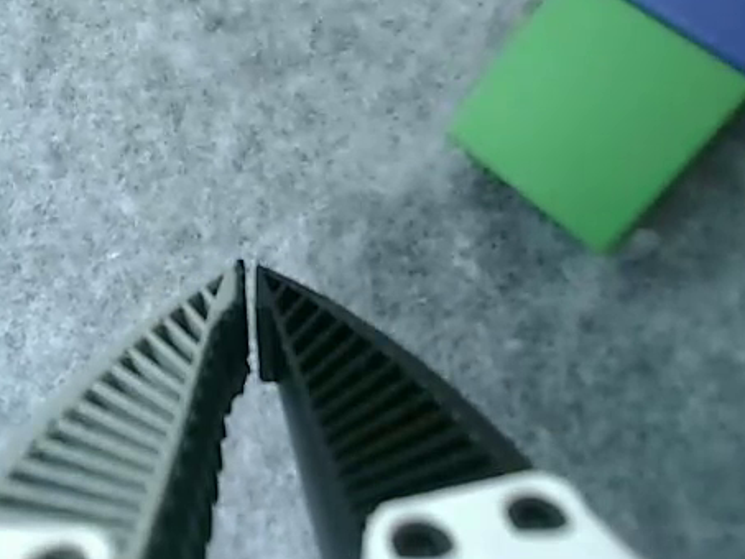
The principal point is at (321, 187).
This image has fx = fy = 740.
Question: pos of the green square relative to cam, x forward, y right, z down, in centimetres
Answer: 12.5, 4.7, -1.4

